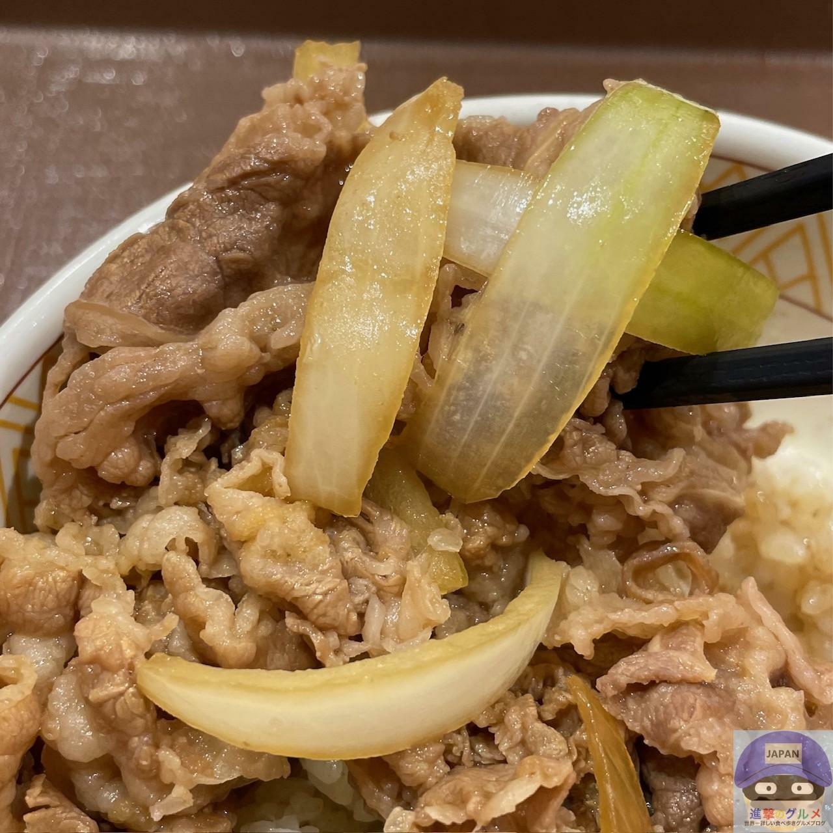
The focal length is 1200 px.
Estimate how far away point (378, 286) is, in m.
0.138
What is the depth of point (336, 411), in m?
0.137
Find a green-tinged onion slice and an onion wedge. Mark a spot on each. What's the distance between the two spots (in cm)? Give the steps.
Green-tinged onion slice: at (561, 291), depth: about 13.5 cm
Onion wedge: at (372, 299), depth: about 13.7 cm
Offset in the image plane: about 2.1 cm
Depth offset = 13.7 - 13.5 = 0.2 cm
Straight-line distance = sqrt(offset in the image plane^2 + depth offset^2) = sqrt(2.1^2 + 0.2^2) = 2.1 cm
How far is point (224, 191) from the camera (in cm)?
14.9
